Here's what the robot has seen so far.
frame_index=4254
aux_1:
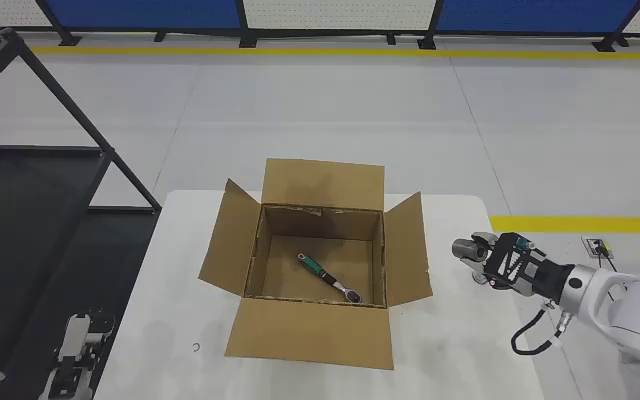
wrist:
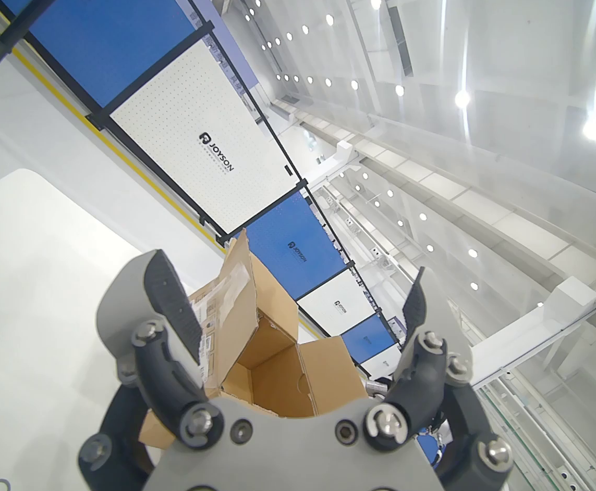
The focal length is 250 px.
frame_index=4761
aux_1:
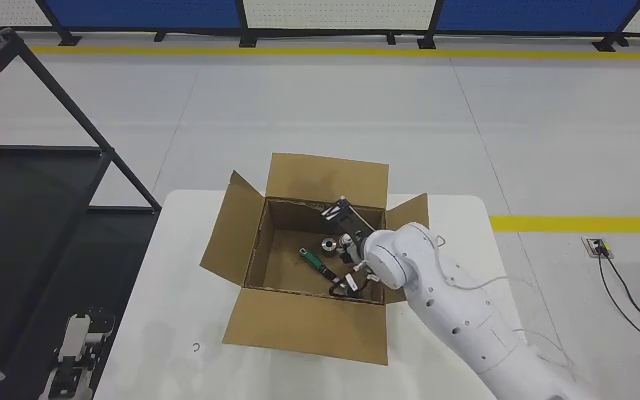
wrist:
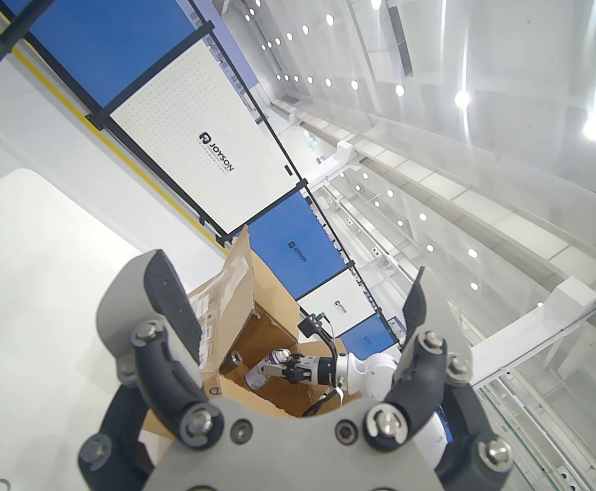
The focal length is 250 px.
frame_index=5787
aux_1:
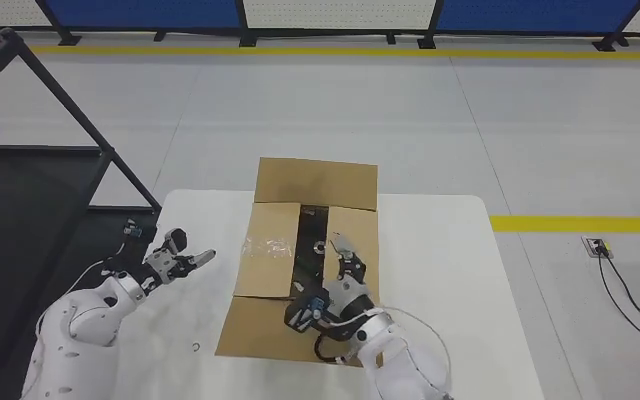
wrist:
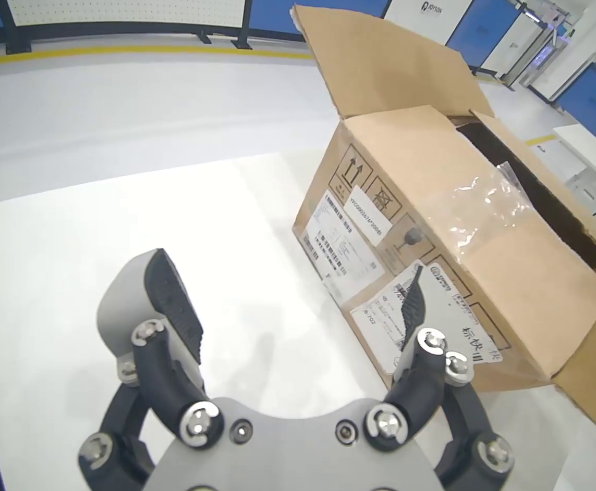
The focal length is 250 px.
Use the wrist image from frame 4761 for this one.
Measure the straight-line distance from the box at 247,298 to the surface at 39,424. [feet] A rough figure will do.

1

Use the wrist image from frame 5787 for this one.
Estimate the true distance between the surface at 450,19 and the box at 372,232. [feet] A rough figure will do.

14

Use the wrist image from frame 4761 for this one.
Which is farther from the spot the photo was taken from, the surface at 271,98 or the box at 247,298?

surface at 271,98

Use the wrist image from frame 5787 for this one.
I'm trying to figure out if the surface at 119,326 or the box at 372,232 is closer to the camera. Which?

surface at 119,326

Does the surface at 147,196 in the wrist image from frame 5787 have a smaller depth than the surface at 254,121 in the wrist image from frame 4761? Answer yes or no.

Yes.

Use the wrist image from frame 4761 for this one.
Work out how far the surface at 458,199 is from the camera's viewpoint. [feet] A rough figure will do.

21

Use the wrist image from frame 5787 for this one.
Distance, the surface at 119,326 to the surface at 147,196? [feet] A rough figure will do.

1

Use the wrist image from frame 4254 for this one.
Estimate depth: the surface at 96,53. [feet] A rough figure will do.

6

